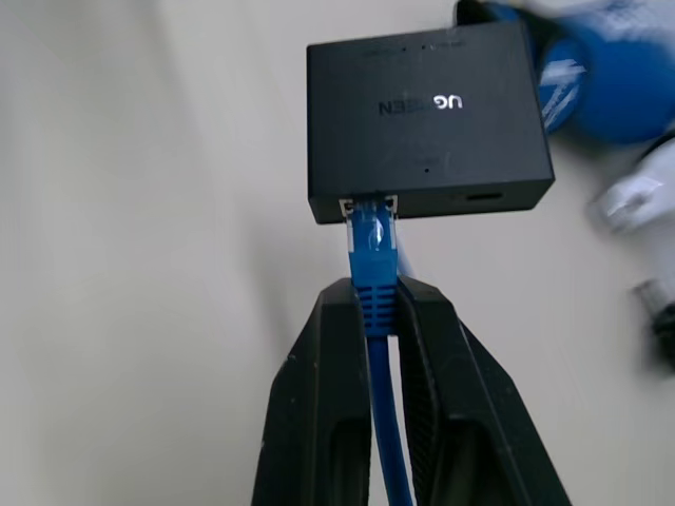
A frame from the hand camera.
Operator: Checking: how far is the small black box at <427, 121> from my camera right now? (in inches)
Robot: 3.8 inches or so.
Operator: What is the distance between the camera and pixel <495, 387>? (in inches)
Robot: 2.5 inches from the camera.
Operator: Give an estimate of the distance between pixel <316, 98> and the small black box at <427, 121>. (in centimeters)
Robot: Roughly 2.7 centimeters in a straight line.
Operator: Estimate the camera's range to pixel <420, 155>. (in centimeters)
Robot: 9.3 centimeters.
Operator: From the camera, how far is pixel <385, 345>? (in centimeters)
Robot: 9.2 centimeters.
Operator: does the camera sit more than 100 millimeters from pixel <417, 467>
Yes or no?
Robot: no
